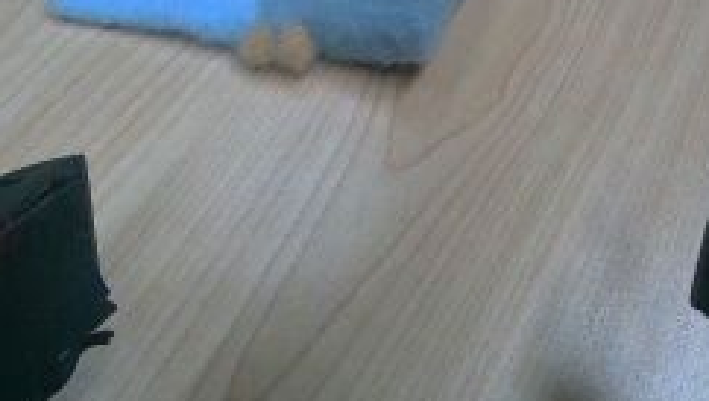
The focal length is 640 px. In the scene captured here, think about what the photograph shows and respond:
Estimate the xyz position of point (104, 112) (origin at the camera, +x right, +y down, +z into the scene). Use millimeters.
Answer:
(-59, -21, 148)

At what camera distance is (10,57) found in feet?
0.517

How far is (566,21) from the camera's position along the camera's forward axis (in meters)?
0.164

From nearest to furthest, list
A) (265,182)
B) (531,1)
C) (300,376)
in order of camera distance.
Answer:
1. (300,376)
2. (265,182)
3. (531,1)

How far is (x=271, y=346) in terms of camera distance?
0.119m

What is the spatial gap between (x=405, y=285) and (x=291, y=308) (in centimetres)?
2.2

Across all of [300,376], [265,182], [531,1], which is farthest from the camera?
[531,1]

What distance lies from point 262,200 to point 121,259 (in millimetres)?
31

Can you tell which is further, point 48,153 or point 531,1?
point 531,1

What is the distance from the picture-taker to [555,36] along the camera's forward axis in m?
0.161

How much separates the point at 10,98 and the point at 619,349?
145mm

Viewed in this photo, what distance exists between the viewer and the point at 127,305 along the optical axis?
123mm

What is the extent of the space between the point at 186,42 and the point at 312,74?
3.5cm

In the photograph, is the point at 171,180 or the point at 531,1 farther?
the point at 531,1

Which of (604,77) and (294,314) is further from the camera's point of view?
(604,77)

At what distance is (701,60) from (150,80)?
5.35 inches

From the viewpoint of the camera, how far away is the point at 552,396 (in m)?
0.114

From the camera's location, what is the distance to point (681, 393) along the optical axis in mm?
114

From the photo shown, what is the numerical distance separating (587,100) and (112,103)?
11.3cm

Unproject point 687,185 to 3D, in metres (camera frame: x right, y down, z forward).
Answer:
(0.071, -0.003, 0.137)

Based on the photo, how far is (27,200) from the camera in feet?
0.243

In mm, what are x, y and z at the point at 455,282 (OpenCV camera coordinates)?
(20, 16, 126)

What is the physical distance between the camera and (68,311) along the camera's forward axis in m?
0.082
